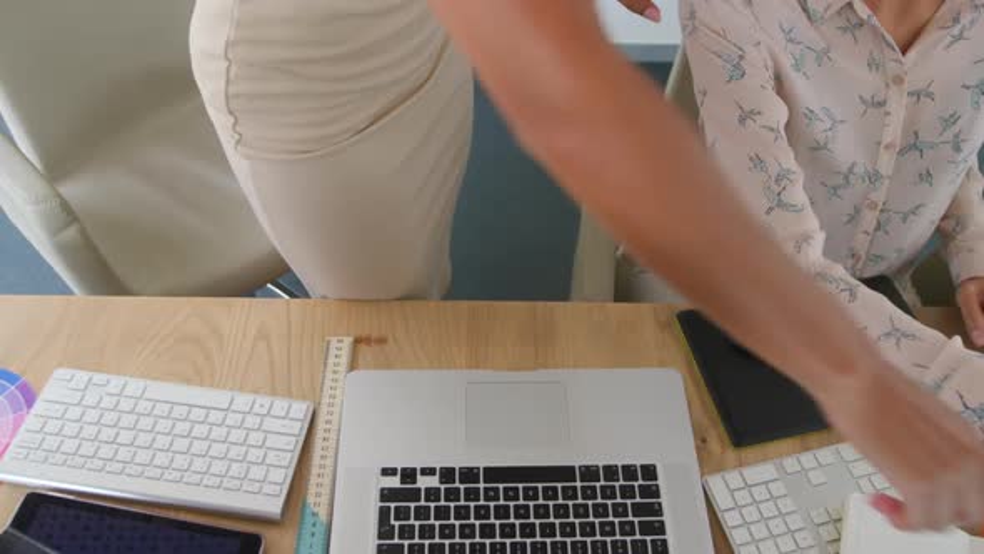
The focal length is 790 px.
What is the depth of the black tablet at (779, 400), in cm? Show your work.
Edges: (691, 354), (913, 315)
True span ~ 23.0 cm
Span in pixels = sqrt((913 - 691)**2 + (354 - 315)**2) = 225 px
Depth = focal length * true span / span in pixels = 790 * 23.0 / 225 = 80.8 cm
